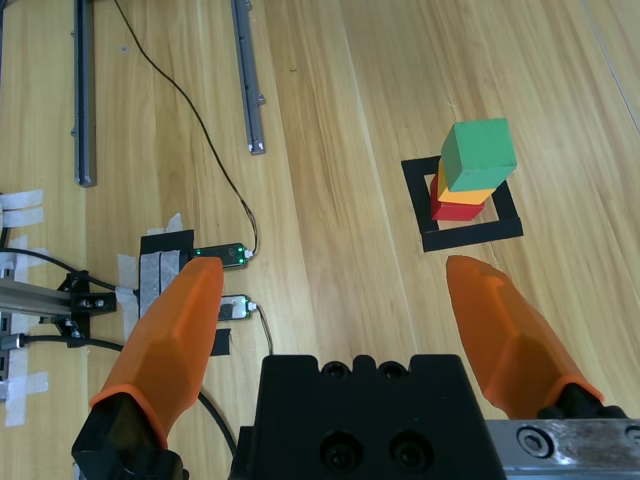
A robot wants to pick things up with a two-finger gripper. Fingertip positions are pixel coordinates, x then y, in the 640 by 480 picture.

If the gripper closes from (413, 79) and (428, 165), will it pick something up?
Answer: No

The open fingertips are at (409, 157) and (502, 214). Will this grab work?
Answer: No

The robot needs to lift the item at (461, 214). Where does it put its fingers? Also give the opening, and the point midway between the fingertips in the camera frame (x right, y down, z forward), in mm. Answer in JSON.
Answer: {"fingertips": [[459, 118], [498, 209]], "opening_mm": 85, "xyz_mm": [128, -70, 316]}

